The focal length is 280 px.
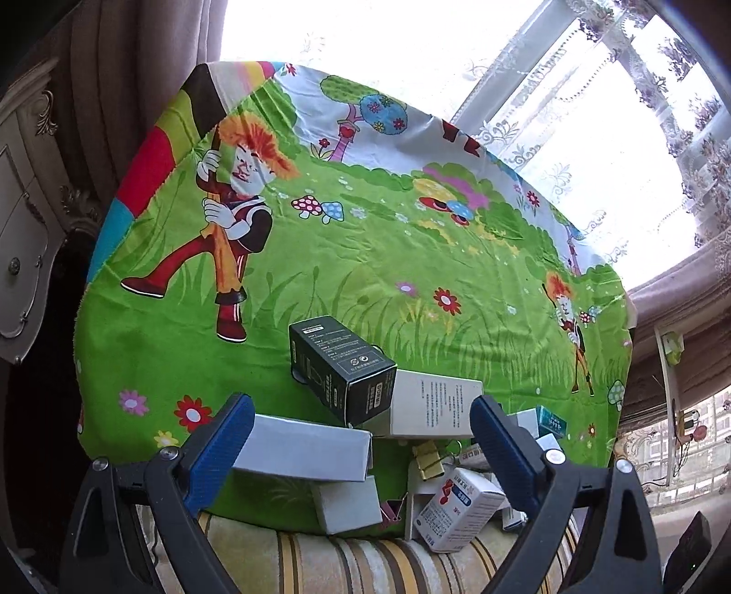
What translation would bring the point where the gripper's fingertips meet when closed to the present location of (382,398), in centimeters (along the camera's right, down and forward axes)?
(1.4, 1.9, 4.8)

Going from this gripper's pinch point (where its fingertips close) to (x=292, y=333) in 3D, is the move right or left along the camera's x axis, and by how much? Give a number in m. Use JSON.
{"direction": "left", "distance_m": 0.050}

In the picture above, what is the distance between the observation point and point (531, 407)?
31.6 centimetres

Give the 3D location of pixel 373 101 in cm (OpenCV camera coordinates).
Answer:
(2.4, -38.3, 39.6)

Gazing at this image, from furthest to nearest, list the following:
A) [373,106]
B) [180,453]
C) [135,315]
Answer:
[373,106] > [135,315] > [180,453]

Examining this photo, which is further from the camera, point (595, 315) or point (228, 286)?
point (595, 315)

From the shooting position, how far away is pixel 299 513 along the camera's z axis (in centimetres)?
18.2

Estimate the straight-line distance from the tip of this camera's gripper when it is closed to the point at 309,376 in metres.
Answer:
0.077

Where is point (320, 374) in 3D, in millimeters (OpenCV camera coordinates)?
(-26, 38, 181)

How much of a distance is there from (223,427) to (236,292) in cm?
17.5

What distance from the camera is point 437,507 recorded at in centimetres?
19.0

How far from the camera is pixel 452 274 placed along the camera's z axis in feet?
1.157

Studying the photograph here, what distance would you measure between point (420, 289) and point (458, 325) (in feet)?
0.204

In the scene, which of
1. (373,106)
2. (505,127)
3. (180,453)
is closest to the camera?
(180,453)

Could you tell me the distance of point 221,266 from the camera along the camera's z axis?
0.236 metres

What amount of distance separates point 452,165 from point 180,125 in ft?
1.526

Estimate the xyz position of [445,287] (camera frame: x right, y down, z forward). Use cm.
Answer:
(10.5, -3.6, 33.7)

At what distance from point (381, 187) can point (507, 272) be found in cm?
23.9

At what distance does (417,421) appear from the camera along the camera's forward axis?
0.194m

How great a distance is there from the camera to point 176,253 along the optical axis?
202mm

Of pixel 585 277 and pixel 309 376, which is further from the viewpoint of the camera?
pixel 585 277

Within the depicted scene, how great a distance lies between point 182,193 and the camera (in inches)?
7.99

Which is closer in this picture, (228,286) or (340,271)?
(228,286)

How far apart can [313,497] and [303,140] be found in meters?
0.433

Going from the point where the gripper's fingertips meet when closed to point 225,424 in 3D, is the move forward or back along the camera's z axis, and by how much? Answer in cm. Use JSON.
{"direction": "back", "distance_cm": 4.2}

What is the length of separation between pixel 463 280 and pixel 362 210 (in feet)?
0.529

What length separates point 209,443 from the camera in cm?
7.7
